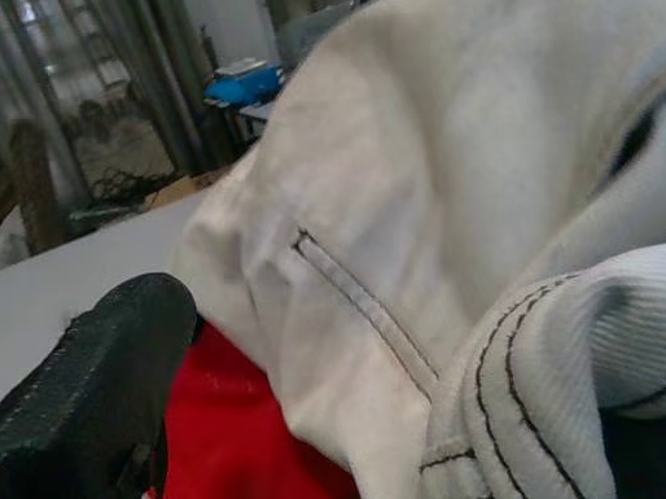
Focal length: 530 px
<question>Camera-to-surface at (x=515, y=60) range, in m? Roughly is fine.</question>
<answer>0.14 meters</answer>
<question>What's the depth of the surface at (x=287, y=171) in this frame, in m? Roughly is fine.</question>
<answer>0.20 meters</answer>
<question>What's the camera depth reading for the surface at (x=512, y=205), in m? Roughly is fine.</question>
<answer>0.12 meters</answer>
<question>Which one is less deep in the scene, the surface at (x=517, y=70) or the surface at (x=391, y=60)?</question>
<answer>the surface at (x=517, y=70)</answer>
